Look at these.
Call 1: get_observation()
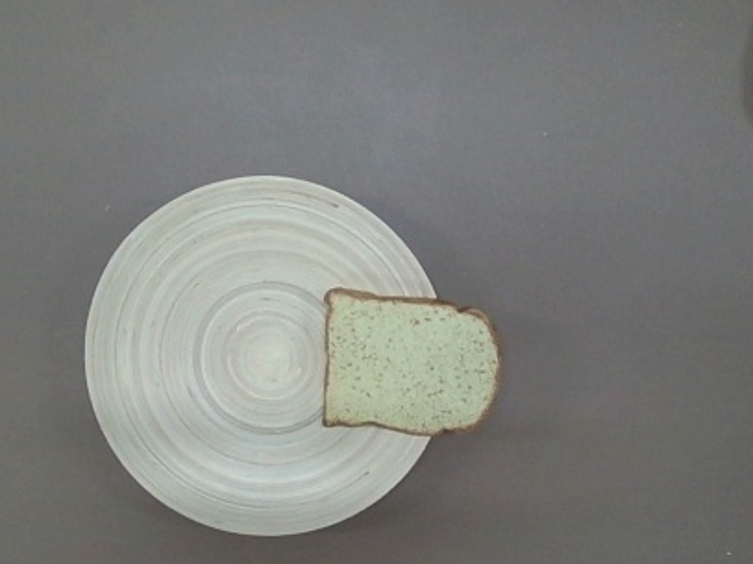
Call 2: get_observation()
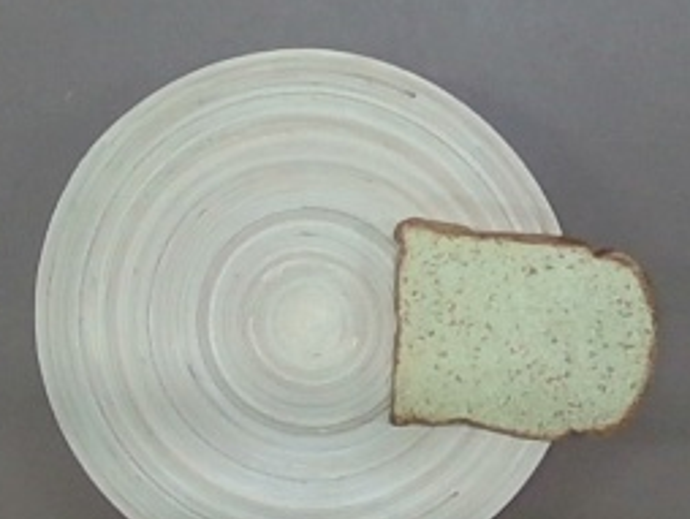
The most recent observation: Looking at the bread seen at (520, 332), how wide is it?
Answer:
~14.1 cm
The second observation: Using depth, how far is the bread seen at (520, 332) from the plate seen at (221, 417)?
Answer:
~18.3 cm
